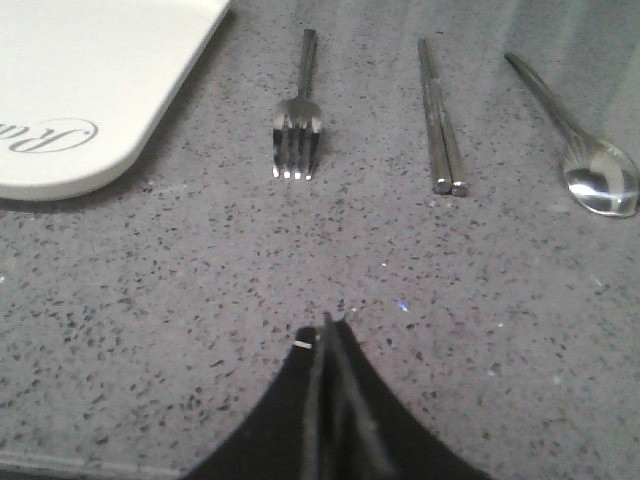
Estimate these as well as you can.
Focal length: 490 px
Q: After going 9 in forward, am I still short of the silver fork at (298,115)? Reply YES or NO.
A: NO
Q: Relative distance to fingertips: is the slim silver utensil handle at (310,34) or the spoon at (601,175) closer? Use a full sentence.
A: Of the slim silver utensil handle at (310,34) and the spoon at (601,175), the fingers are closer to the spoon.
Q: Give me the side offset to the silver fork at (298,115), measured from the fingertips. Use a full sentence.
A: Relative to the jaws, the side-to-side position of the silver fork at (298,115) is 0.5 in to the left.
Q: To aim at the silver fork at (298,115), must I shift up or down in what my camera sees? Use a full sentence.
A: To point straight at the silver fork at (298,115), the robot's hand shifts in its camera picture up.
